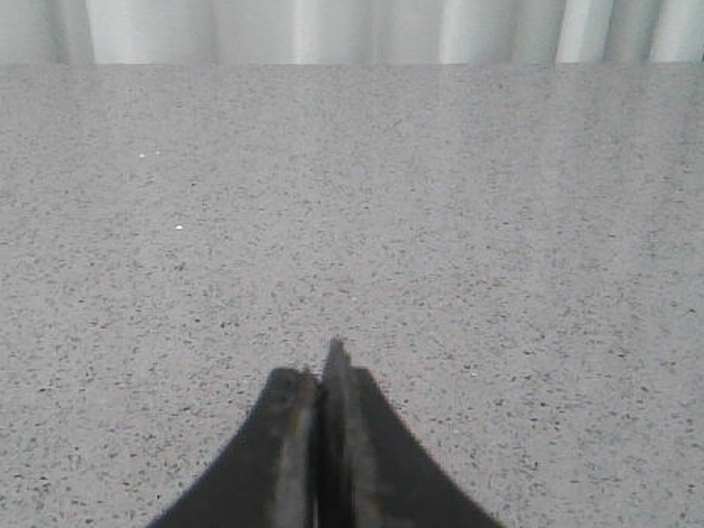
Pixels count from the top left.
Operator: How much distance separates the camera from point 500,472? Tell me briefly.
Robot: In this image, the depth of point 500,472 is roughly 30.9 cm.
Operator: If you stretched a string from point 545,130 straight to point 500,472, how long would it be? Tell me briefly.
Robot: Straight-line distance, point 545,130 to point 500,472: 33.5 cm.
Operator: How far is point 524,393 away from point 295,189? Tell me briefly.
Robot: The distance from point 524,393 to point 295,189 is 21.4 cm.
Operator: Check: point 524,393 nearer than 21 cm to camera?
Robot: no
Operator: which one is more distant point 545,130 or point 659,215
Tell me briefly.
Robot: Of point 545,130 and point 659,215, the camera is farther from point 545,130.
